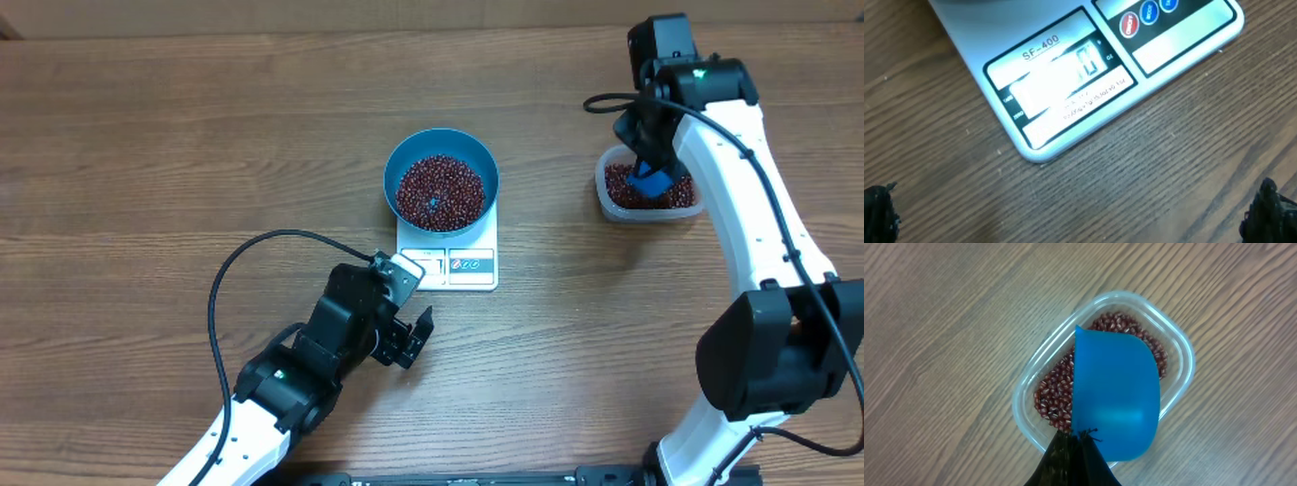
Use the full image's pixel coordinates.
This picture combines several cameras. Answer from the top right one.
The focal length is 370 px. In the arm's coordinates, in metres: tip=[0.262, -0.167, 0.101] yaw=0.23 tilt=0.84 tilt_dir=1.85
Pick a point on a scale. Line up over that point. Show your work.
Scale: pixel (1179, 41)
Where the gripper would land: (1085, 219)
Gap right in the image ≈ 0.054 m
Gap up in the image ≈ 0.093 m
Image right, in the arm's axes = (cos(yaw), sin(yaw)) = (cos(0.23), sin(0.23)) = (0.974, 0.228)
Image up, in the arm's axes = (-sin(yaw), cos(yaw)) = (-0.228, 0.974)
Move = gap right * image right + gap up * image up = 0.054 * (0.974, 0.228) + 0.093 * (-0.228, 0.974) = (0.031, 0.103) m
New position = tip + move = (0.262, -0.167) + (0.031, 0.103) = (0.293, -0.064) m
Length of the move = sqrt(0.031^2 + 0.103^2) = 0.108 m
Lined up to begin with (within 0.02 m)? 0.108 >= 0.02, so no
